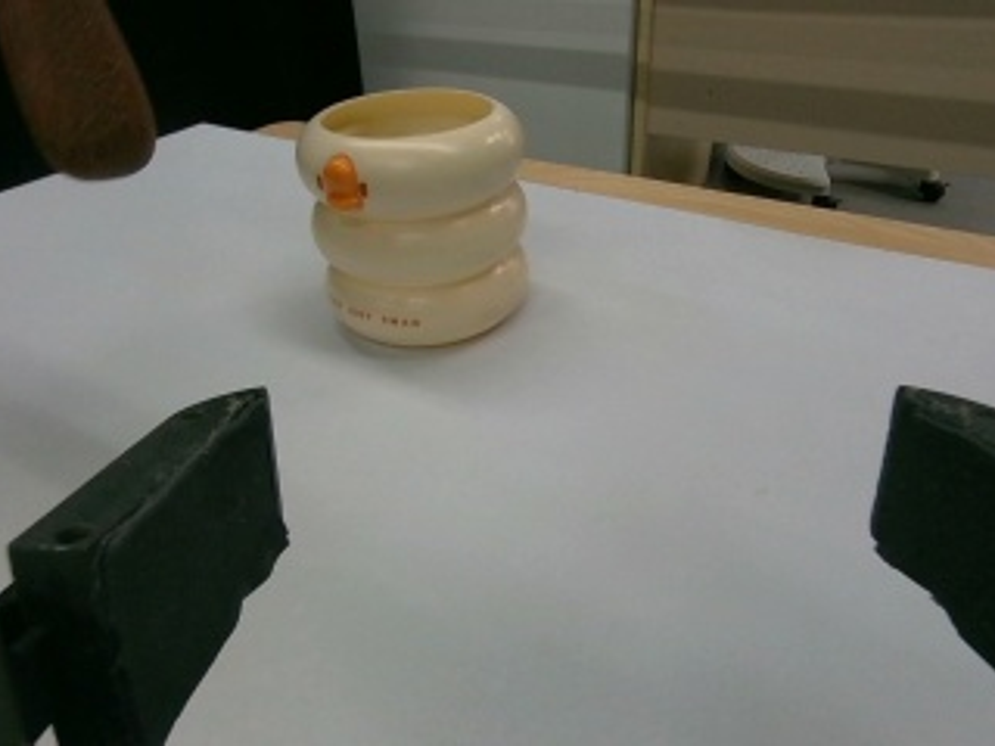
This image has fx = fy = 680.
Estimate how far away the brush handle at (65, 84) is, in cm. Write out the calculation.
Real size ≈ 3.0 cm
Edges: (18, 102), (132, 61)
Size in pixels = √((132 - 18)² + (102 - 61)²) = 121 px
Distance = focal length × real size / size in pixels = 680 × 3.0 / 121 = 16.9 cm
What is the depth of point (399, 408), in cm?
29.0
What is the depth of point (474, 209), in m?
0.295
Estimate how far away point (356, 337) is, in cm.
33.7
